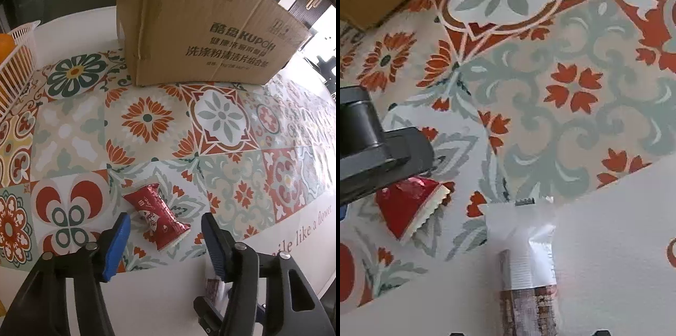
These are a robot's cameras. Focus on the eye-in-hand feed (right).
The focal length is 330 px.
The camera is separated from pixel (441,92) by 182 millimetres.
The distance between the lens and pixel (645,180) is 126 millimetres.
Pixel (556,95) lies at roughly 154 millimetres from the camera.
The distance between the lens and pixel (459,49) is 189 millimetres.
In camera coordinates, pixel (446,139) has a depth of 170 millimetres.
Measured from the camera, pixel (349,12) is 207 millimetres away.
